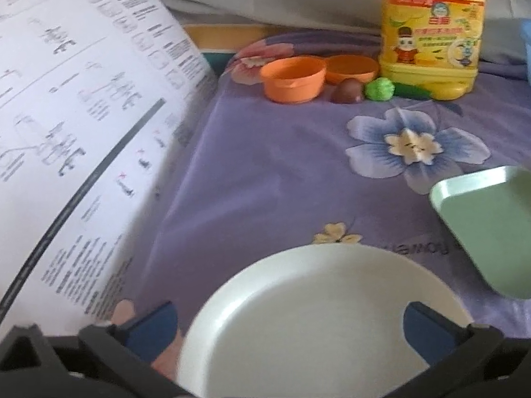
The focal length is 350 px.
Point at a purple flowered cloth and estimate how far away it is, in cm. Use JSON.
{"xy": [268, 177], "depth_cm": 35.8}
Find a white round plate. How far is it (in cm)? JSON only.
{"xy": [308, 323], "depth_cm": 22.8}
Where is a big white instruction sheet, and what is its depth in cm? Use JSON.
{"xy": [56, 93], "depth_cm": 32.1}
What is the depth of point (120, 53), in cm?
42.2
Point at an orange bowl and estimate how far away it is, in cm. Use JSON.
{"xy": [291, 80], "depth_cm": 43.7}
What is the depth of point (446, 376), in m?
0.068
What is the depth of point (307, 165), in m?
0.368
